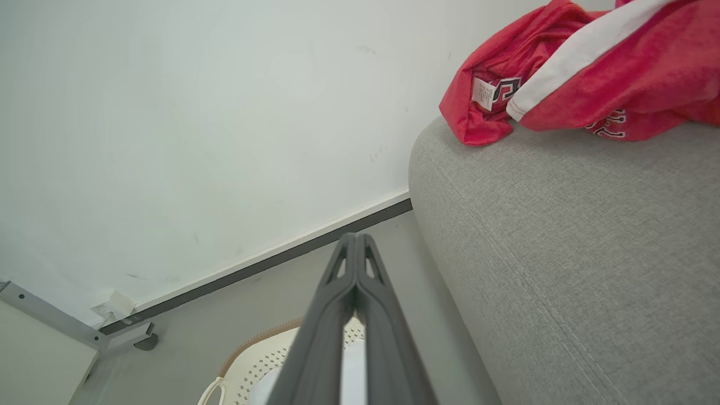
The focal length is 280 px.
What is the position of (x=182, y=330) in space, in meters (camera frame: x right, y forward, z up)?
(-0.554, 0.851, -0.335)

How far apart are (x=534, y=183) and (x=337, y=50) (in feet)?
1.61

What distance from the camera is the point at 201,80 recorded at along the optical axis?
21.88 inches

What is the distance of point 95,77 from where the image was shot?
0.53 m

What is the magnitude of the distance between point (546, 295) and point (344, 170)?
587mm

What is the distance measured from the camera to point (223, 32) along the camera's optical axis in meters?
0.51

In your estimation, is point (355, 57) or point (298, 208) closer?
point (355, 57)

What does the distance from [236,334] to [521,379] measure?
734 millimetres

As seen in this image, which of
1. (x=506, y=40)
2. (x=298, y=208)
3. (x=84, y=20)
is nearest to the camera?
(x=506, y=40)

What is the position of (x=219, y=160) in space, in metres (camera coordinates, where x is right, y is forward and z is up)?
(-0.337, 0.662, 0.157)

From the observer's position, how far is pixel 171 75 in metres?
0.54

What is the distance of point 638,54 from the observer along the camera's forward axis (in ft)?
0.54

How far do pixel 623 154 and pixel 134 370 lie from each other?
1186 millimetres

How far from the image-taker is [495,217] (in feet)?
0.81

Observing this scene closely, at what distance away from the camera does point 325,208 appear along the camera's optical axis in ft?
2.57

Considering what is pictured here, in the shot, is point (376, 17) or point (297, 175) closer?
point (376, 17)

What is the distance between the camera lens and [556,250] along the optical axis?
0.20m

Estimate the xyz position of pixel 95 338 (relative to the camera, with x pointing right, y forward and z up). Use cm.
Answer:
(-79.5, 79.2, -34.6)

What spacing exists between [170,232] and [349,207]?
0.51 metres

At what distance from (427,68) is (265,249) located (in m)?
0.66

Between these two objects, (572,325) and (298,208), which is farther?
(298,208)

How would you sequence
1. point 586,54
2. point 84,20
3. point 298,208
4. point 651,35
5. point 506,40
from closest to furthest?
point 651,35
point 586,54
point 506,40
point 84,20
point 298,208

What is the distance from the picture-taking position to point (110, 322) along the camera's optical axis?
90.2cm
